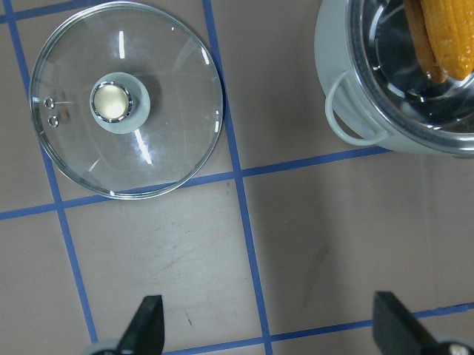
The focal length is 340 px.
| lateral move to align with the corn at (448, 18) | right 0.196 m |
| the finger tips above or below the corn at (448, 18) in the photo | below |
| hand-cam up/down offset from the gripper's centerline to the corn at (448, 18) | up 0.198 m |
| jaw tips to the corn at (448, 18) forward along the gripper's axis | 0.198 m |
